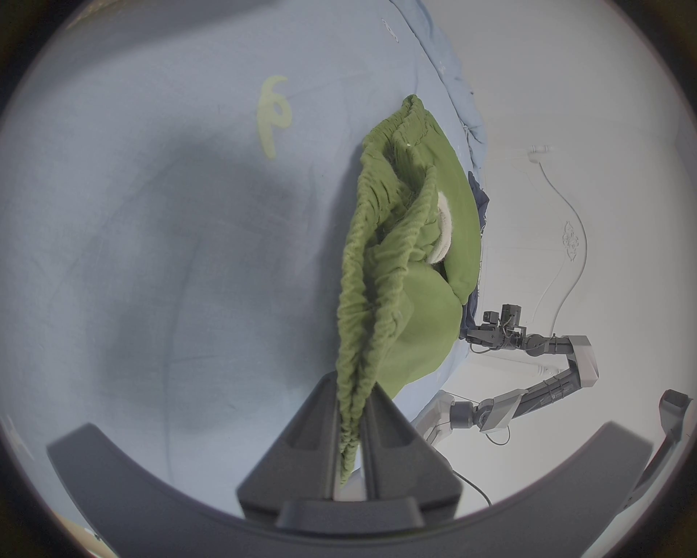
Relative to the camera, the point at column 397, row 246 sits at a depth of 9.4 centimetres.
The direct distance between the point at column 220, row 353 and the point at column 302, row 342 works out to 4.4 centimetres.
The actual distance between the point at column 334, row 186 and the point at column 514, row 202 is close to 131.6 centimetres.
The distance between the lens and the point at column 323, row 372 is 11.5 centimetres.
